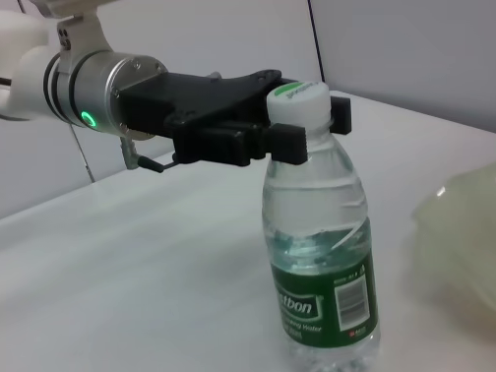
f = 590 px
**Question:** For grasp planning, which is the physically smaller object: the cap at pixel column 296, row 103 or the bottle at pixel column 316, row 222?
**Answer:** cap

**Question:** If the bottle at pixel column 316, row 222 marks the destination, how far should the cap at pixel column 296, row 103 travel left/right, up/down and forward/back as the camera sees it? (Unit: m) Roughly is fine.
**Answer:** right 0.02, down 0.06, forward 0.03

